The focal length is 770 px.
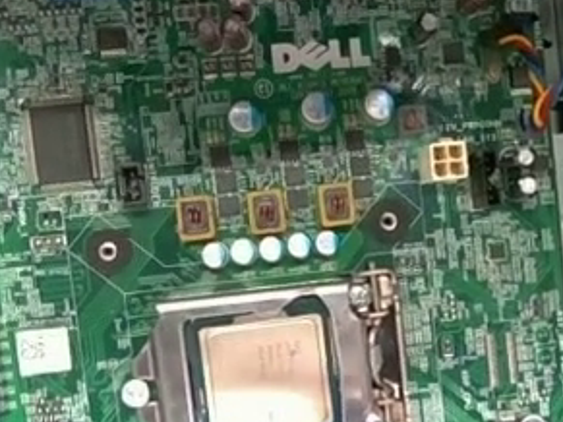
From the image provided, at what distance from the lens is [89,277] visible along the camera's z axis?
0.679 feet

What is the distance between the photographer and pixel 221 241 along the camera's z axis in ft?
0.683

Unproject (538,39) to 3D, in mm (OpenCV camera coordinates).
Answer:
(73, -48, 216)

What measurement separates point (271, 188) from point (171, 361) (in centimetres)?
5.3

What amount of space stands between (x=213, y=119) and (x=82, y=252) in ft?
0.162

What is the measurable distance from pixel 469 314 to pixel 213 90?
0.093m

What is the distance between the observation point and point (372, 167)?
0.211 metres

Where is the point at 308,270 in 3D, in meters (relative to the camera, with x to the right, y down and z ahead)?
(0.008, 0.016, 0.209)

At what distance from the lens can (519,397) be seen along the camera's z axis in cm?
21.0

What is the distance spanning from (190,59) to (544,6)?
0.104 meters

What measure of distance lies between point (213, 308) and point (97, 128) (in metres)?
0.056

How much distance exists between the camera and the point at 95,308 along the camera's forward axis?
0.207 meters

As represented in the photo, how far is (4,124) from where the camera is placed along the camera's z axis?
0.208 meters

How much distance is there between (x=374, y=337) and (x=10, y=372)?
0.316 ft

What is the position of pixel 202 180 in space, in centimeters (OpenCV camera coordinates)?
(-2.1, -0.8, 20.9)

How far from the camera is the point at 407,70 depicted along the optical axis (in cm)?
21.3

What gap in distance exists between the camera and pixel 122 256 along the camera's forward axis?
0.207m

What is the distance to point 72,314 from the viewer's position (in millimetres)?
206
